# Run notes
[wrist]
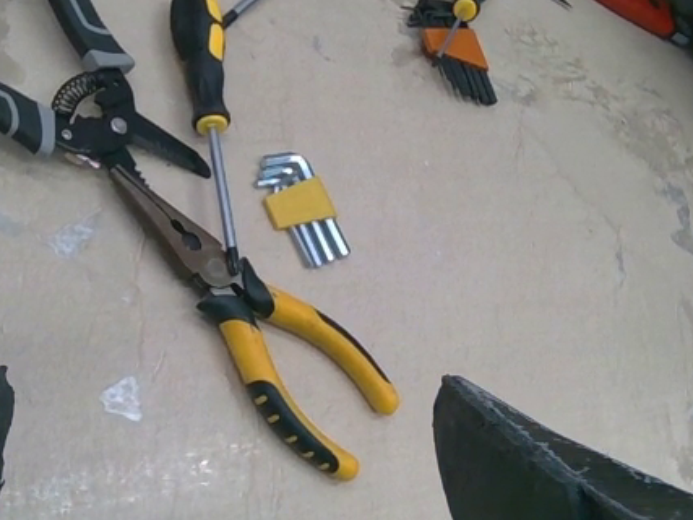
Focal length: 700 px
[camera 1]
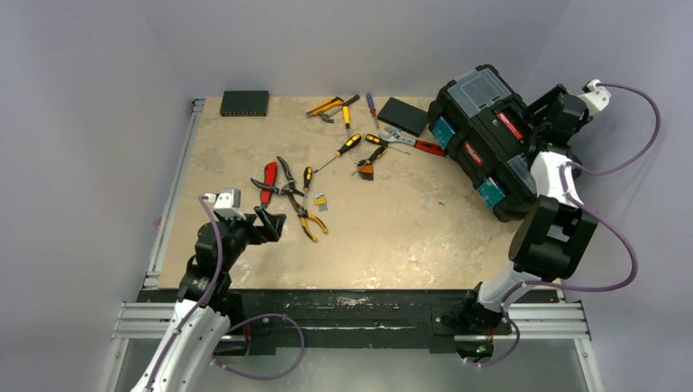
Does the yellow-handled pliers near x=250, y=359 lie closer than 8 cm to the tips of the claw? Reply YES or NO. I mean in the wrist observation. NO
